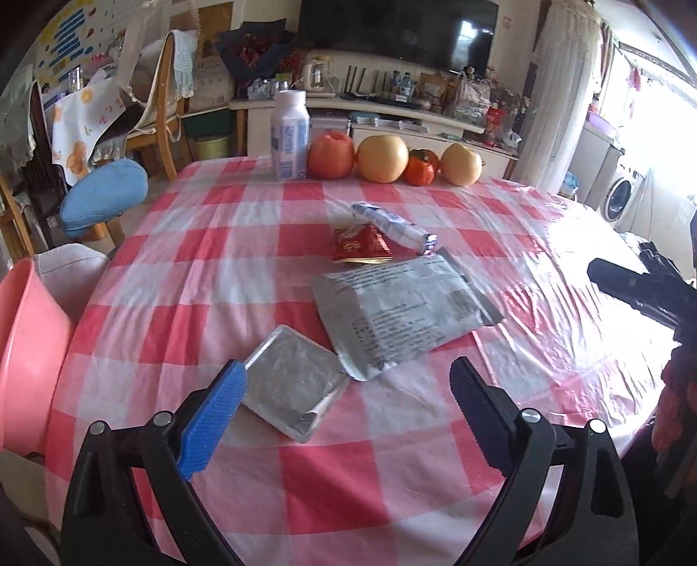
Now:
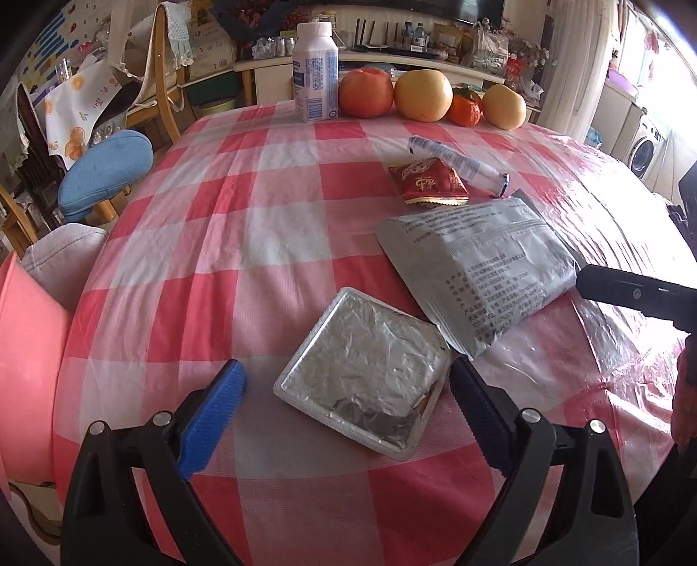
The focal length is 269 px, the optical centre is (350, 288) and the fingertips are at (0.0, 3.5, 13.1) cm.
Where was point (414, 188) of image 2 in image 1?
[343, 251]
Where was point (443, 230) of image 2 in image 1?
[357, 285]
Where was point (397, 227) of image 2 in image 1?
[324, 282]
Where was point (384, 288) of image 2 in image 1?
[308, 326]
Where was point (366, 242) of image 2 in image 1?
[301, 292]
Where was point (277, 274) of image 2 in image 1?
[235, 310]
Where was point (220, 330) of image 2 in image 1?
[193, 345]
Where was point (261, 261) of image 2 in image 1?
[225, 299]
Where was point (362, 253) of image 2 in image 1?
[297, 299]
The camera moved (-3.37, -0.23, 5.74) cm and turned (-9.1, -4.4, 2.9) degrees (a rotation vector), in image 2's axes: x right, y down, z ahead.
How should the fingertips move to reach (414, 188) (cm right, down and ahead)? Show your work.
Same point in image 1: (343, 251)
Lens distortion: too large to triangulate
Depth by eye ~ 16.5 cm
Right of the camera ~ 4.2 cm
Down from the camera ~ -6.6 cm
Offset = (right, down, depth) - fingertips = (4.2, -6.6, 16.5) - (0.0, 3.5, 13.1) = (4.2, -10.1, 3.4) cm
Would closing now pinch that exact spot? no
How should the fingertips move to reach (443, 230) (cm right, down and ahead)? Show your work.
Same point in image 1: (357, 285)
Lens distortion: too large to triangulate
Depth by eye ~ 14.7 cm
Right of the camera ~ 5.4 cm
Down from the camera ~ -3.4 cm
Offset = (right, down, depth) - fingertips = (5.4, -3.4, 14.7) - (0.0, 3.5, 13.1) = (5.4, -6.9, 1.6) cm
Would closing now pinch that exact spot? no
